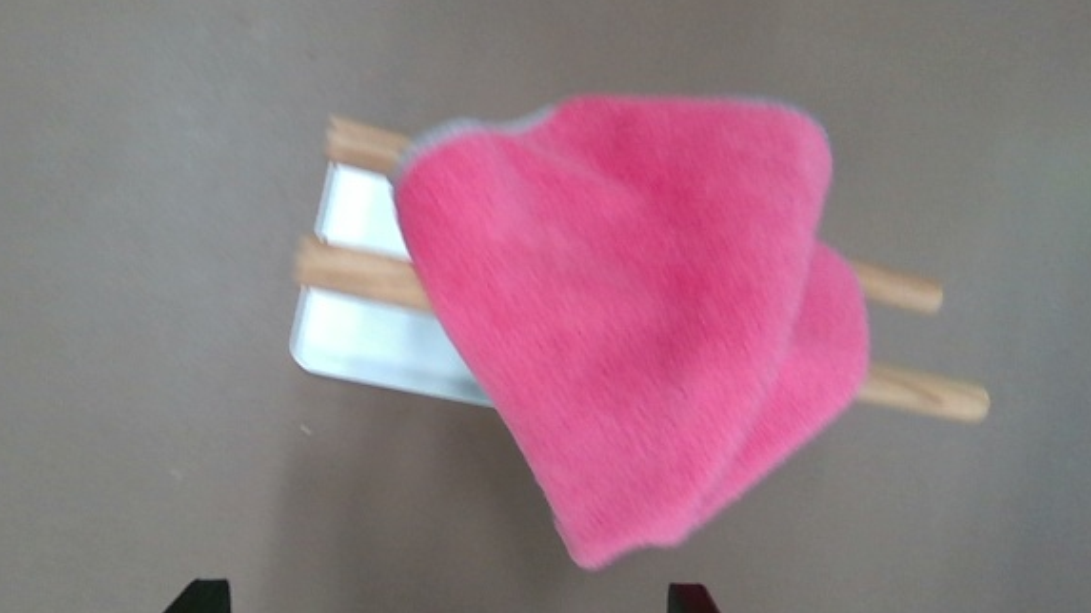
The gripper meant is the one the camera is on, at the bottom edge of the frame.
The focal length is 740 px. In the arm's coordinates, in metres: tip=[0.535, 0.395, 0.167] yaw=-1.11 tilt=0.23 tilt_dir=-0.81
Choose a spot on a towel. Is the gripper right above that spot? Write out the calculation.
Towel: pixel (627, 271)
Going straight down, the gripper lands at: (393, 449)
Error right in the image ≈ 0.052 m
Error up in the image ≈ 0.073 m
Image right, in the arm's axes = (cos(yaw), sin(yaw)) = (cos(-1.11), sin(-1.11)) = (0.445, -0.896)
Image up, in the arm's axes = (-sin(yaw), cos(yaw)) = (0.896, 0.445)
Move = error right · image right + error up · image up = 0.052 · (0.445, -0.896) + 0.073 · (0.896, 0.445) = (0.089, -0.014) m
Target = tip + move = (0.535, 0.395) + (0.089, -0.014) = (0.624, 0.381) m
Length of the move = √(0.089² + (-0.014)²) = 0.090 m
Lined up (within 0.02 m)? 0.090 ≥ 0.02, so no
